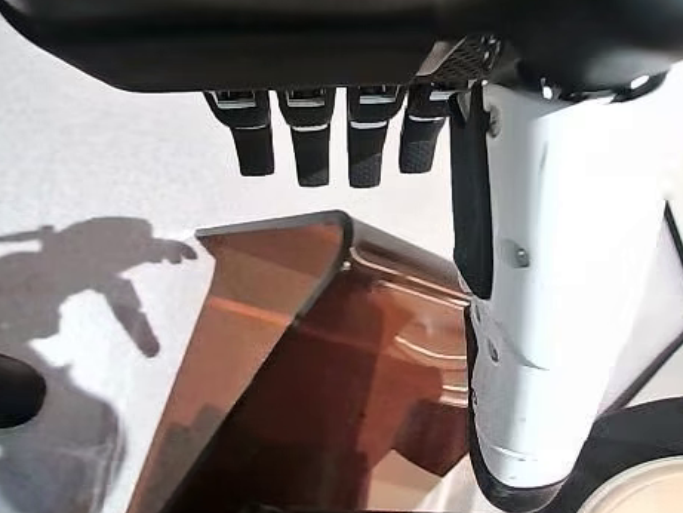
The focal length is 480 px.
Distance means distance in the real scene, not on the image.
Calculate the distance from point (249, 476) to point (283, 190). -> around 41.3cm
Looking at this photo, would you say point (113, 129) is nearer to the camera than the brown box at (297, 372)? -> no
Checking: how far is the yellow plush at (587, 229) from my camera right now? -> No yellow plush in view, so I can't say.
